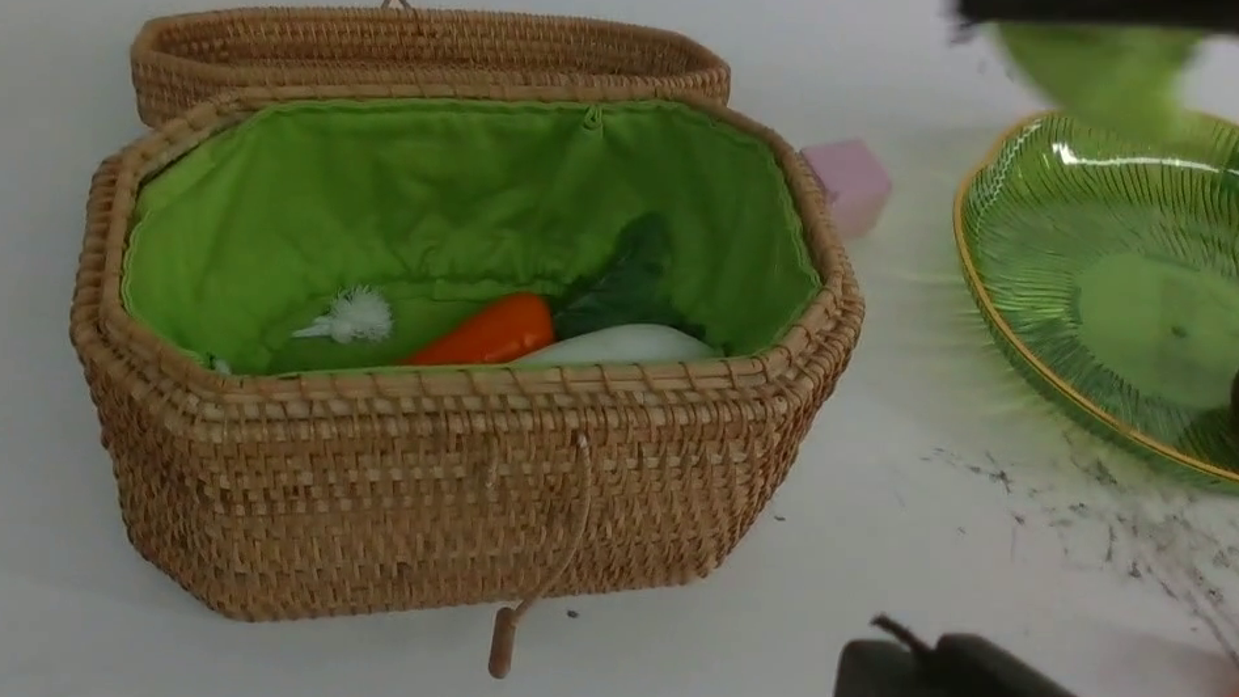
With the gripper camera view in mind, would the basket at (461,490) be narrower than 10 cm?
no
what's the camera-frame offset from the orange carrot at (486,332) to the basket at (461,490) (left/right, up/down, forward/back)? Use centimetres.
left by 1; down by 6; back by 11
